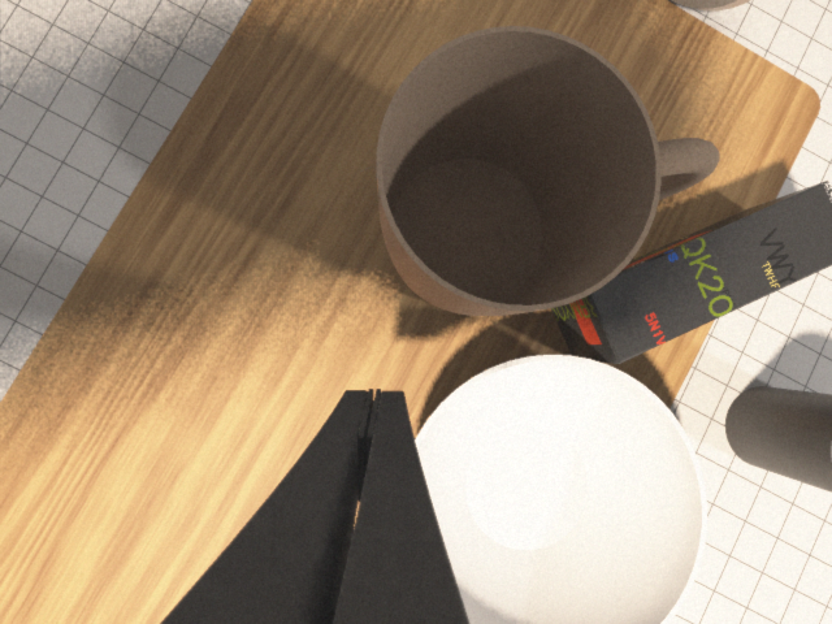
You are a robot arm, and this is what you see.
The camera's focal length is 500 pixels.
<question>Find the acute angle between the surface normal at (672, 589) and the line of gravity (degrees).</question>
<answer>81 deg.</answer>
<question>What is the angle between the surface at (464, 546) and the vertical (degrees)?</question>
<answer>55 deg.</answer>
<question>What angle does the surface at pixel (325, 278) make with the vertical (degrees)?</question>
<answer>90 deg.</answer>
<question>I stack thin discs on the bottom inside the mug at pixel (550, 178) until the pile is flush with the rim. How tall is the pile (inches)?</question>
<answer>3.1 inches.</answer>
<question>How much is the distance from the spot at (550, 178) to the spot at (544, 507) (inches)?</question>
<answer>5.1 inches.</answer>
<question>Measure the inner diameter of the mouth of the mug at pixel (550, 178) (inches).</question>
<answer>2.8 inches.</answer>
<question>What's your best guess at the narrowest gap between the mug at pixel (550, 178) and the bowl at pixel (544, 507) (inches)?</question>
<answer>0.6 inches.</answer>
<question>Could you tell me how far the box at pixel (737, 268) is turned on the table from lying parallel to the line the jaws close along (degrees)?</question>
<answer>24 deg.</answer>
